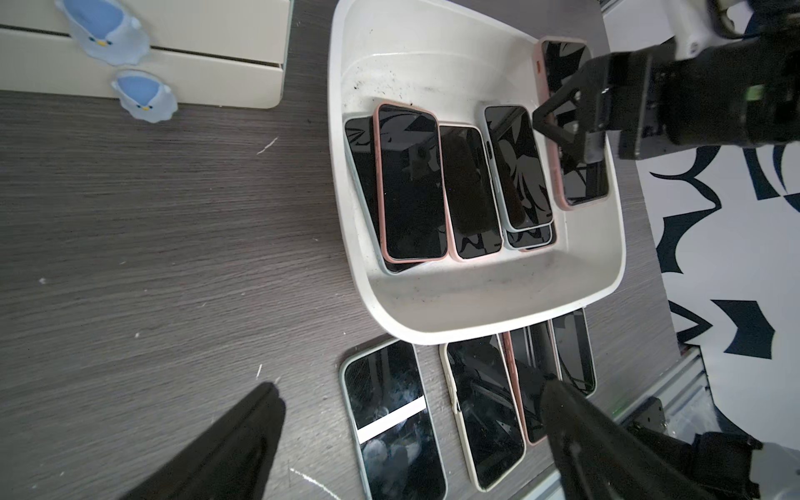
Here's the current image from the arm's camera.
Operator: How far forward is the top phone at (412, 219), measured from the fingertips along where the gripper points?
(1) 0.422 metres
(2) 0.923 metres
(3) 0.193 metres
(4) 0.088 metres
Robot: 3
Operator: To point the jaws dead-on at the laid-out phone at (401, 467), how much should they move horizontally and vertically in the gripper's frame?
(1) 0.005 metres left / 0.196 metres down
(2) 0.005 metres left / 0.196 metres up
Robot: 1
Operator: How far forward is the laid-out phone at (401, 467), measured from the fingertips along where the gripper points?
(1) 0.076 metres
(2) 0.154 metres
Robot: 1
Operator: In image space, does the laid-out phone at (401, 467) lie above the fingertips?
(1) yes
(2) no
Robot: 2
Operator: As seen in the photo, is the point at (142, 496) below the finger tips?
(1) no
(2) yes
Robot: 2
